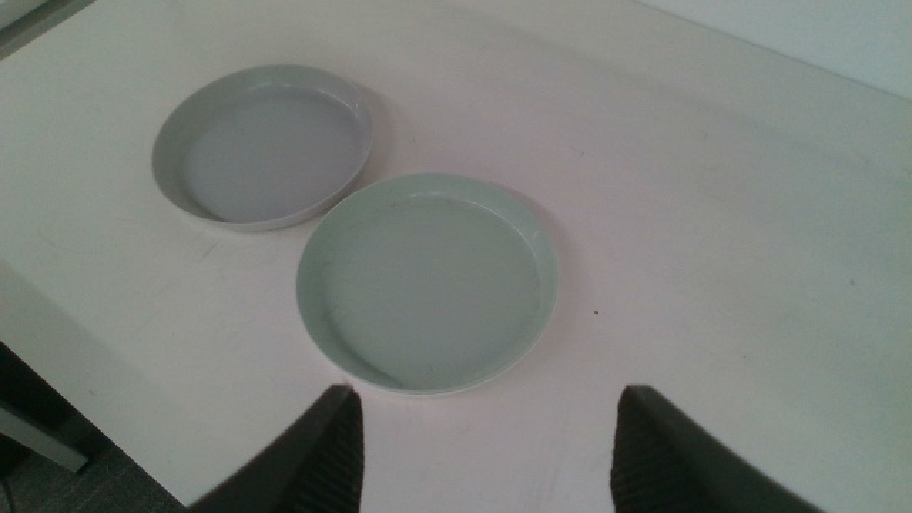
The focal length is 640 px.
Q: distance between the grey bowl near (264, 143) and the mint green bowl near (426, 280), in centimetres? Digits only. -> 20.7
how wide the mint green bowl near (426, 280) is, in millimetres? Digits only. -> 182
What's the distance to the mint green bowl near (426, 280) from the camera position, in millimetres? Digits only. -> 466
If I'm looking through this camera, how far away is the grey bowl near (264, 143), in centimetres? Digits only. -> 55.9
